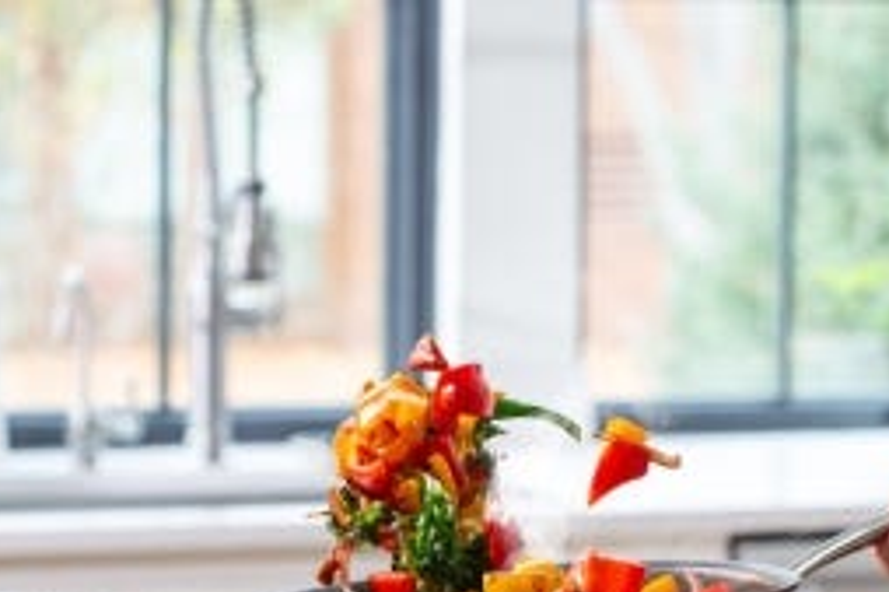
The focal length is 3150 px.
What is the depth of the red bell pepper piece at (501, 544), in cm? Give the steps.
Endpoints: (498, 517), (498, 570)
Real size ≈ 2.8 cm
Apparent size = 570 - 517 = 53 px
Distance = focal length × real size / apparent size = 3150 × 2.8 / 53 = 166.4 cm
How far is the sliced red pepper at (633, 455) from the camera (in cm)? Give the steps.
Endpoints: (594, 462), (681, 462)
Real size ≈ 4.6 cm
Apparent size = 681 - 594 = 87 px
Distance = focal length × real size / apparent size = 3150 × 4.6 / 87 = 166.6 cm
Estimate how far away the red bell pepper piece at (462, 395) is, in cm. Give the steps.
Endpoints: (451, 365), (450, 426)
Real size ≈ 3.1 cm
Apparent size = √((451 - 450)² + (426 - 365)²) = 61 px
Distance = focal length × real size / apparent size = 3150 × 3.1 / 61 = 160.1 cm
